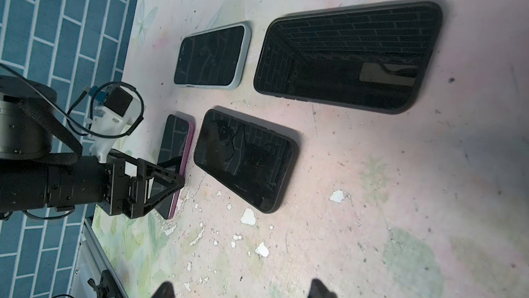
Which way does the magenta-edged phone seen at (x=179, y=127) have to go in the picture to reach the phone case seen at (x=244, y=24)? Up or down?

up

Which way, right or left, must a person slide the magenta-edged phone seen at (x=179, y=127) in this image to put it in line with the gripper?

right

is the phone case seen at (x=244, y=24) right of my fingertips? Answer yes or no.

Yes

